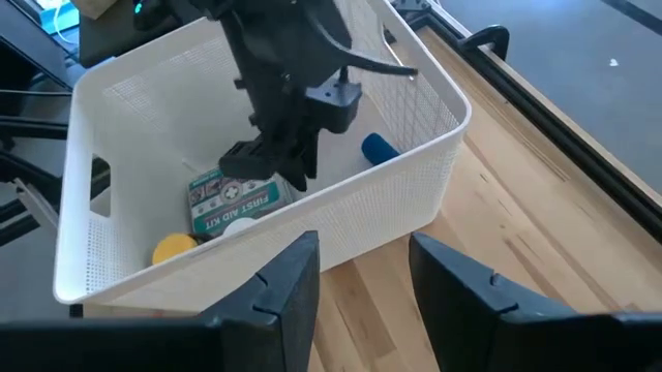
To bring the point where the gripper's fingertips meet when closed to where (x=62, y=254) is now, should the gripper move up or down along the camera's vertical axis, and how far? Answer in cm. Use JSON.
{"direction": "down", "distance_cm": 3.9}

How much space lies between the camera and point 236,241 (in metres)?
0.27

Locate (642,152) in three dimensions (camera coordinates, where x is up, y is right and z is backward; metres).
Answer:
(0.128, 1.152, -1.250)

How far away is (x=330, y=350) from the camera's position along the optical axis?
399mm

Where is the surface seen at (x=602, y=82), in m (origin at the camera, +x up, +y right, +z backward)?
(0.449, 1.141, -1.426)

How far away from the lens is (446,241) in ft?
1.40

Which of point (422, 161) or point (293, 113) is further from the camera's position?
point (293, 113)

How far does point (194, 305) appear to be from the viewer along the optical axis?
35.8 centimetres

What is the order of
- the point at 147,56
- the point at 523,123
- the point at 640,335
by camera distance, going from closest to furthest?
the point at 640,335 < the point at 147,56 < the point at 523,123

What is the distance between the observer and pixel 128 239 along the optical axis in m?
0.36

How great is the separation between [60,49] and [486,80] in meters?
3.18

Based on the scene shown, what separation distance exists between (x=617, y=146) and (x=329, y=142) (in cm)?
132.6

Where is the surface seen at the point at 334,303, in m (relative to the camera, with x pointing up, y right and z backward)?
(-0.148, -0.004, -0.423)

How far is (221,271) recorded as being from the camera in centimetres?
30.8

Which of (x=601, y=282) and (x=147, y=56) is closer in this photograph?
(x=601, y=282)

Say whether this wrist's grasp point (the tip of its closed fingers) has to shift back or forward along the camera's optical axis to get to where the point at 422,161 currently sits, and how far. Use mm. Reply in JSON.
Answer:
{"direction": "forward", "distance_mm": 164}

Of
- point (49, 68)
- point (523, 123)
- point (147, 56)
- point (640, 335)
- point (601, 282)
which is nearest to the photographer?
point (640, 335)

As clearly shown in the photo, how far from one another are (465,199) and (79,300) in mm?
424

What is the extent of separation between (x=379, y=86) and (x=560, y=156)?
0.27 metres

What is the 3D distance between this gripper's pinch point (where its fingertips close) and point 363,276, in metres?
0.34

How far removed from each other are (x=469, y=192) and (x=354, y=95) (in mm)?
230

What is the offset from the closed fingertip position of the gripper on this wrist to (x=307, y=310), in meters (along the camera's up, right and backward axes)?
(-0.012, -0.018, 0.027)

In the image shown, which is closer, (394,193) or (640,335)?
(640,335)

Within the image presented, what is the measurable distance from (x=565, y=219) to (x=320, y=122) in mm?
323

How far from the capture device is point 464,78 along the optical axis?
0.54 metres

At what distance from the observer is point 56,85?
2358 mm

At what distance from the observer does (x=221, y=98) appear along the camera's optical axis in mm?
499
